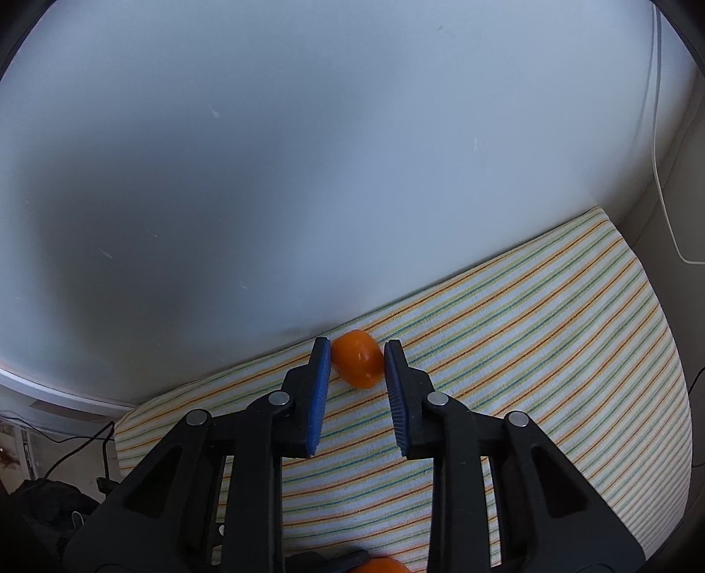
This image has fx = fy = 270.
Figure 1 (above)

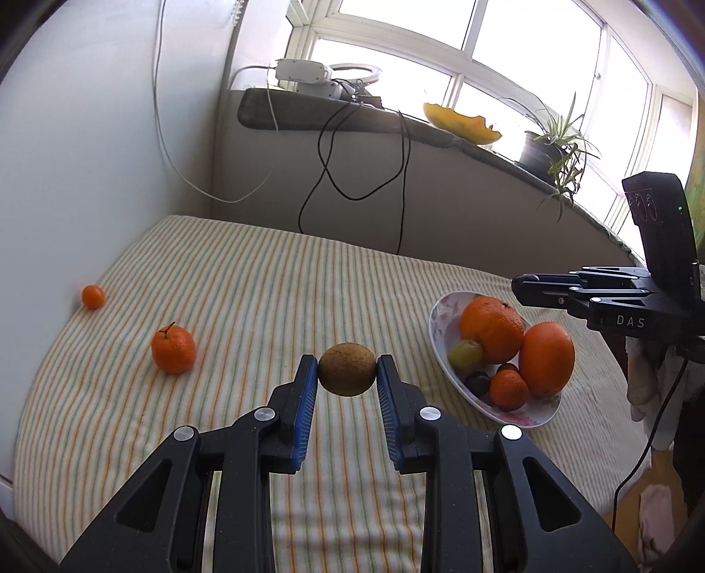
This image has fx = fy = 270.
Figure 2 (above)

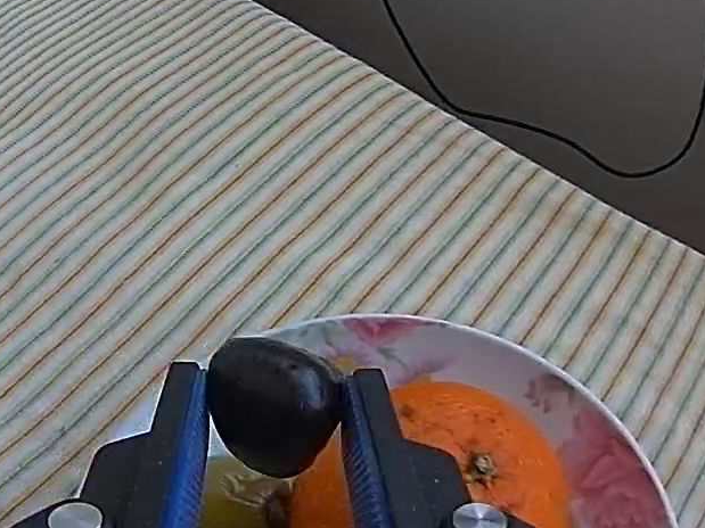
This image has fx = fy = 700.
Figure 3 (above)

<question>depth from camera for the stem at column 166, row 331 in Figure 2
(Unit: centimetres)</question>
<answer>16.6</answer>
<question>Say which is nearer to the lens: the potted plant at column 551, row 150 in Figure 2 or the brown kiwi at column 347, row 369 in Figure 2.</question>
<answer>brown kiwi</answer>
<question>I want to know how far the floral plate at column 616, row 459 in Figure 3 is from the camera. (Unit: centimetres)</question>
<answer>18.3</answer>
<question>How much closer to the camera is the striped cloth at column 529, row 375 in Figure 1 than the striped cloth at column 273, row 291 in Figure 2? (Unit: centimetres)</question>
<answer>18.0</answer>
